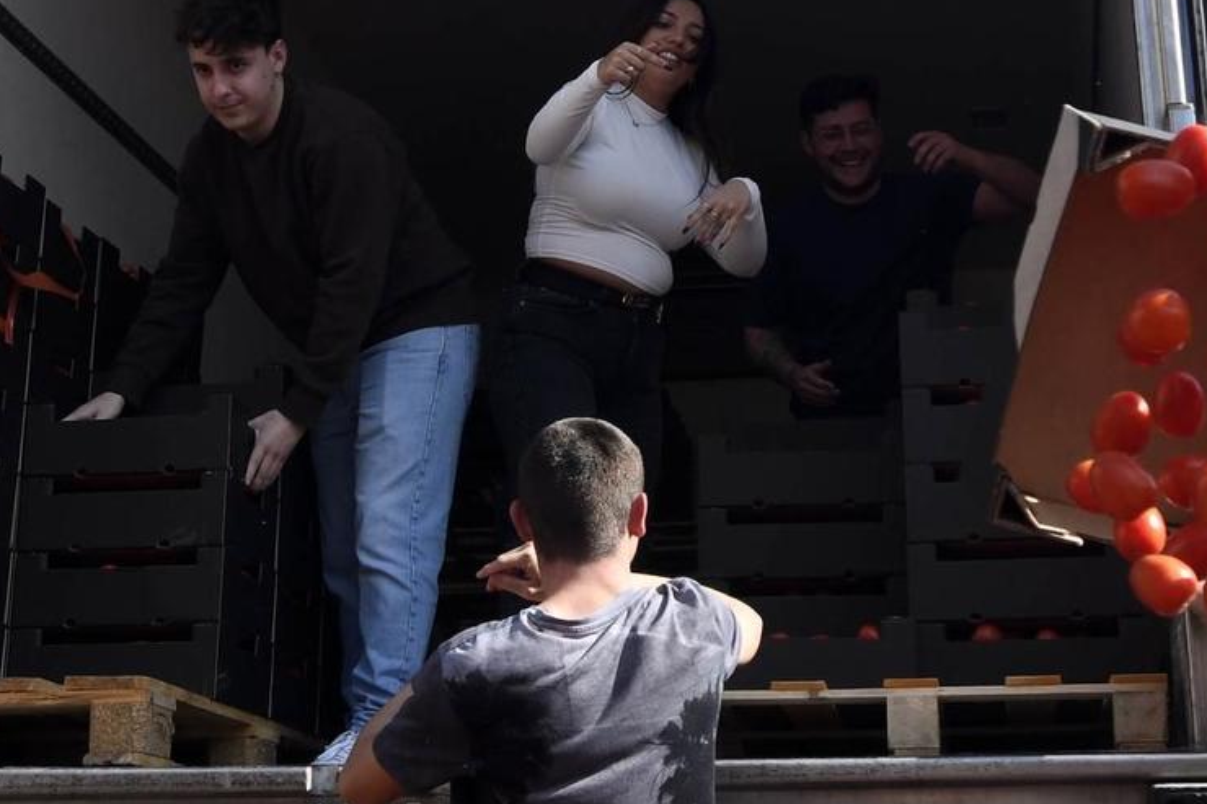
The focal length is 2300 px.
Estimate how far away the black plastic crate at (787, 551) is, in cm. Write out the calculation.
Endpoints: (697, 546), (902, 546)
Real size ~ 39.9 cm
Size in the image = 902 - 697 = 205 px
Distance from the camera = focal length * real size / size in the image = 2300 * 39.9 / 205 = 447.7 cm
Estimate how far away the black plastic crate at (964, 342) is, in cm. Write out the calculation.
Endpoints: (899, 347), (1012, 347)
Real size ~ 21.2 cm
Size in the image = 1012 - 899 = 113 px
Distance from the camera = focal length * real size / size in the image = 2300 * 21.2 / 113 = 431.5 cm
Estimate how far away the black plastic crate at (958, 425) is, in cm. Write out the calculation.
Endpoints: (900, 424), (1000, 424)
Real size ~ 18.3 cm
Size in the image = 1000 - 900 = 100 px
Distance from the camera = focal length * real size / size in the image = 2300 * 18.3 / 100 = 420.9 cm
